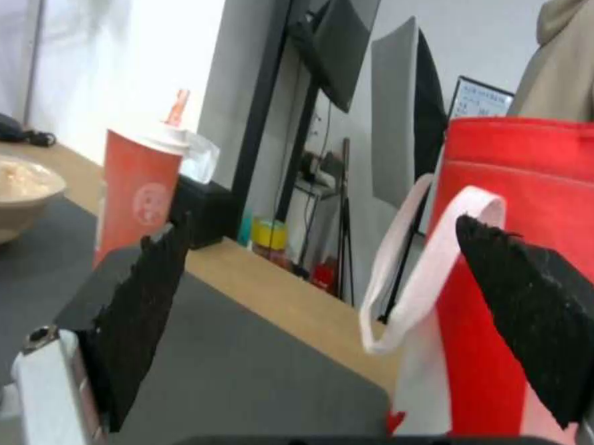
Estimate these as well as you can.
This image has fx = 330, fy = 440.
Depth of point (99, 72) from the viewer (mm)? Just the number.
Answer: 886
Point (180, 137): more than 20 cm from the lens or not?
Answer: yep
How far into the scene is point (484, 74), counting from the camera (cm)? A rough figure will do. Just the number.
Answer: 227
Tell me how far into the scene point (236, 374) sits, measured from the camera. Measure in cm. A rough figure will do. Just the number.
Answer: 43
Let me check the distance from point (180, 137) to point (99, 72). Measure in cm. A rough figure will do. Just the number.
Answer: 70
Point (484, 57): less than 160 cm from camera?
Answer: nope
